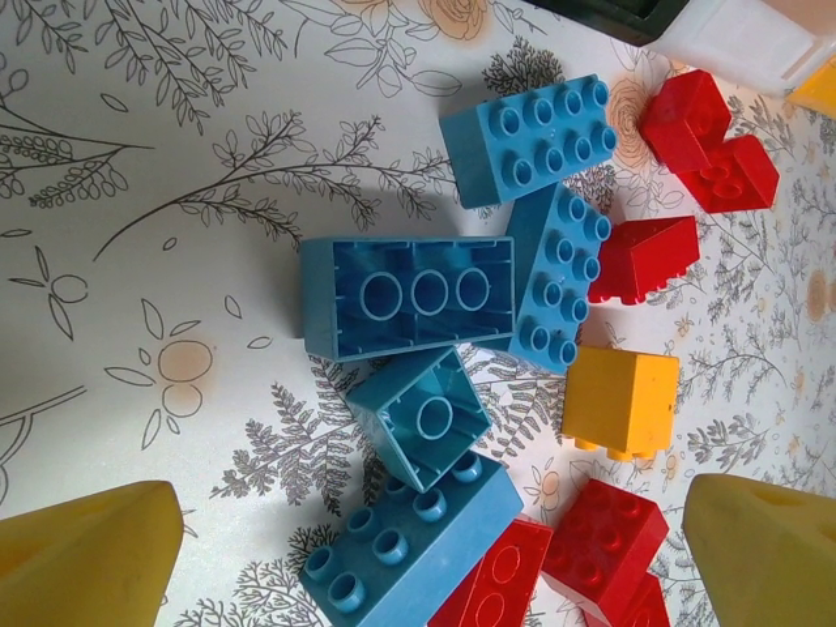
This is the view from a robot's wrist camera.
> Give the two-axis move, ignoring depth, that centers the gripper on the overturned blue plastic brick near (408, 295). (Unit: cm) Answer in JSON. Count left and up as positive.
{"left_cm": 0.6, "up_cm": 1.4}
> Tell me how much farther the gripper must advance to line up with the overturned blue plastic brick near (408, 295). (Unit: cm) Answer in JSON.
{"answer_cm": 6.1}
